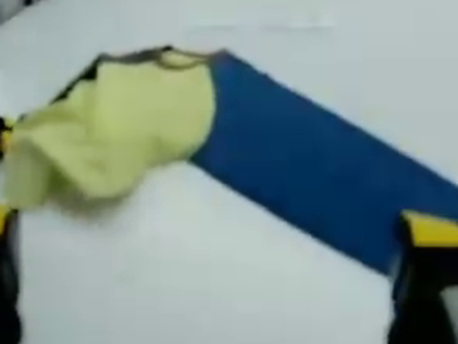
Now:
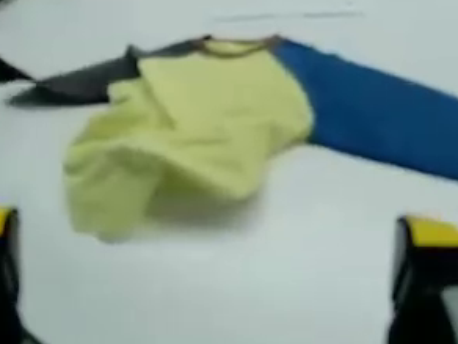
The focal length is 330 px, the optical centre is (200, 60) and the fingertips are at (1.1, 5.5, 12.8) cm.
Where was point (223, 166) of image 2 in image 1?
[93, 166]
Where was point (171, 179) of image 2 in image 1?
[55, 172]
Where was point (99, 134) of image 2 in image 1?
[25, 125]
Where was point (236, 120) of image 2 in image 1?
[131, 127]
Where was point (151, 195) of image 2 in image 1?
[44, 185]
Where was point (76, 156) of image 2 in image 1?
[4, 143]
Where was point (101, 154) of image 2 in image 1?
[15, 143]
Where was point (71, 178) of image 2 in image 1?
out of view
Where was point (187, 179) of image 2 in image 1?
[62, 174]
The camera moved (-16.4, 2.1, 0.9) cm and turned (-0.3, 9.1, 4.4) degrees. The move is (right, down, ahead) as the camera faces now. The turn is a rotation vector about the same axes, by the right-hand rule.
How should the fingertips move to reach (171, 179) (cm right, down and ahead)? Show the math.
Match in image 1: (55, 172)
Lens distortion: too large to triangulate
Depth ≈ 27.9 cm
Right of the camera ≈ -2.6 cm
Down from the camera ≈ 10.6 cm
From the fingertips = (right, down, depth) − fingertips = (-2.6, 10.6, 27.9) − (1.1, 5.5, 12.8) = (-3.7, 5.1, 15.1) cm
Between the fingers? no
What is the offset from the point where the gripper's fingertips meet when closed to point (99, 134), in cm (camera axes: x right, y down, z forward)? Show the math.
Match in image 1: (25, 125)
Lens distortion: too large to triangulate
Depth ≈ 35.2 cm
Right of the camera ≈ -11.4 cm
Down from the camera ≈ 8.3 cm
From the fingertips = (right, down, depth) − fingertips = (-11.4, 8.3, 35.2) − (1.1, 5.5, 12.8) = (-12.5, 2.8, 22.4) cm
Between the fingers? no
